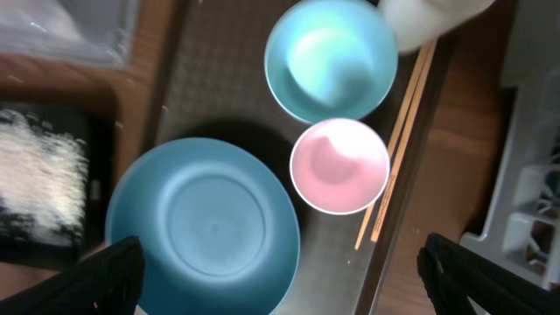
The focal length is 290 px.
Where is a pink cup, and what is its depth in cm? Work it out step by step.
Position in the image: (339, 160)
Edges: (305, 131), (374, 201)
Span in pixels = √((374 - 305)² + (201 - 131)²) = 98 px
Actual span ≈ 7.7 cm
Distance from the camera = focal length × actual span / span in pixels = 290 × 7.7 / 98 = 22.8 cm
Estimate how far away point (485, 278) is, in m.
0.07
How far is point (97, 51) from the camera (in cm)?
34.2
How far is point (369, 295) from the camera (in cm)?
30.7
